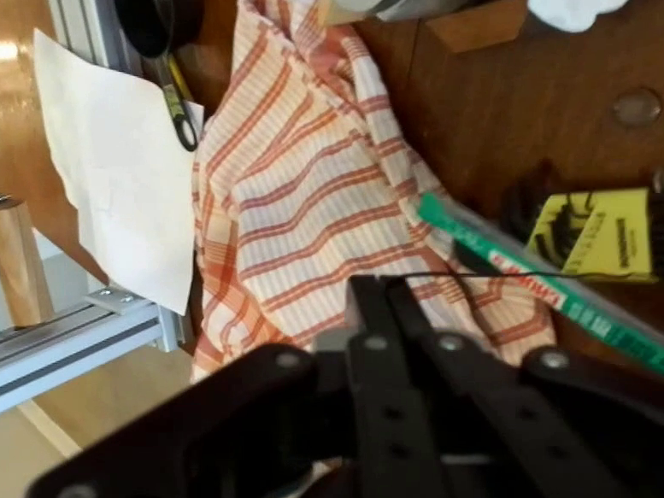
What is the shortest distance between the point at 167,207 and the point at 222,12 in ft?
0.604

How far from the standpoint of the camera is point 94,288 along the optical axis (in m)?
0.746

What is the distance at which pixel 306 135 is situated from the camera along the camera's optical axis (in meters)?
0.447

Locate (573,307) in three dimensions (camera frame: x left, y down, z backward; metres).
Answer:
(-0.127, 0.031, -0.351)

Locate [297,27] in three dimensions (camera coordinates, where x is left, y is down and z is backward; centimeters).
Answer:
(2.4, -15.1, -42.9)

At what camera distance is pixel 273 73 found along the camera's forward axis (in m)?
0.468

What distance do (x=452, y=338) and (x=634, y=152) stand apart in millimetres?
254

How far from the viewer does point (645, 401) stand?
0.372 ft

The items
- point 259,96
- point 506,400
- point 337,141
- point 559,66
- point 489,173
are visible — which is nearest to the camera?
point 506,400

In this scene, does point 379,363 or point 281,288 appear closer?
point 379,363

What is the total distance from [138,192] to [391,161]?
0.284 metres

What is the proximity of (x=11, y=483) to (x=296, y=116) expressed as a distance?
10.665ft

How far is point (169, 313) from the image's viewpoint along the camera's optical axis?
0.650m

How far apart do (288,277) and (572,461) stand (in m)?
0.333

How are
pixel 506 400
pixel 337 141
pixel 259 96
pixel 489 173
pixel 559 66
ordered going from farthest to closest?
pixel 259 96, pixel 337 141, pixel 489 173, pixel 559 66, pixel 506 400

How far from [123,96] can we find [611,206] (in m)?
0.408

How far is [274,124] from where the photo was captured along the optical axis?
48.0 cm

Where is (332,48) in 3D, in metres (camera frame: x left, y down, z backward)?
(0.001, -0.133, -0.419)

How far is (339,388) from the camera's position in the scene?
12.2cm

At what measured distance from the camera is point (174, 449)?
92mm

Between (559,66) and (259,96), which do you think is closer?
(559,66)

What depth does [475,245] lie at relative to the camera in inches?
14.90
